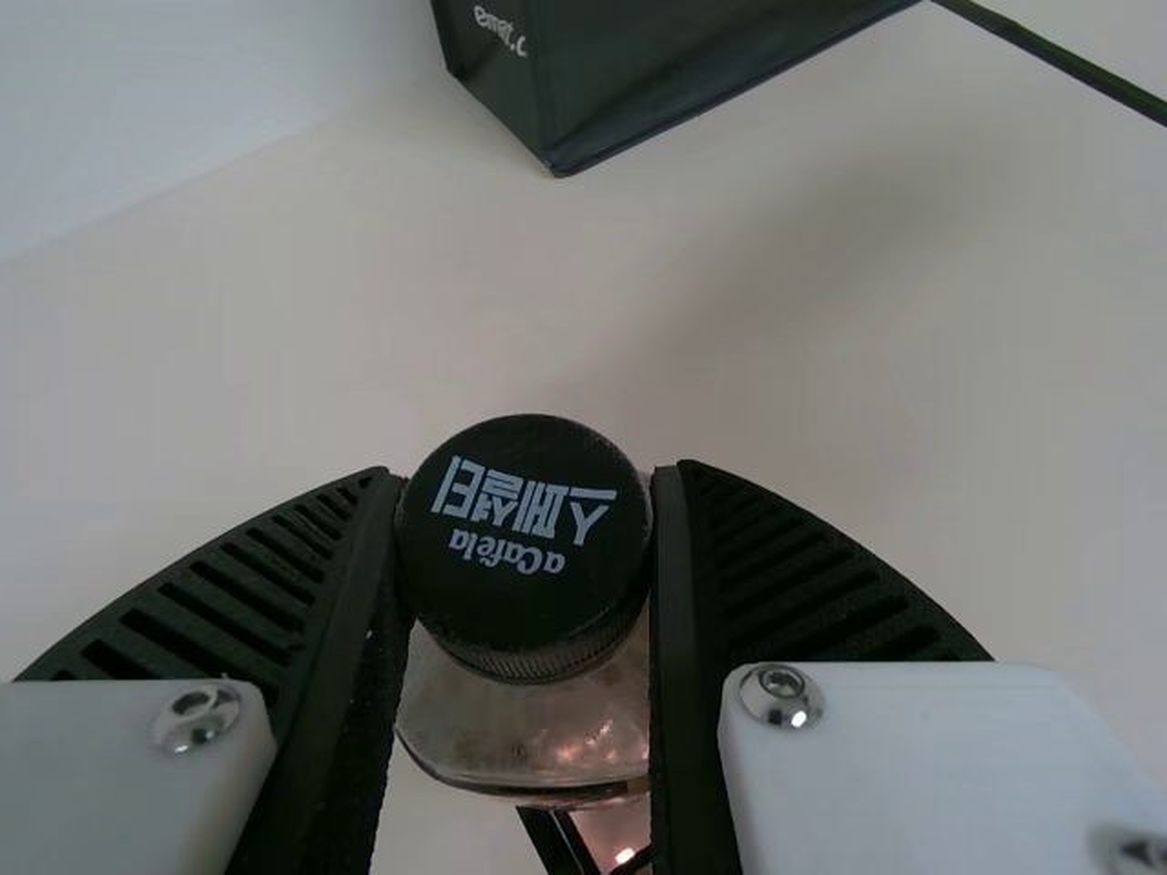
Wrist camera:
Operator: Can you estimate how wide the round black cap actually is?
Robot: About 38 millimeters
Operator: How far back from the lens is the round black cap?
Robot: About 111 millimeters
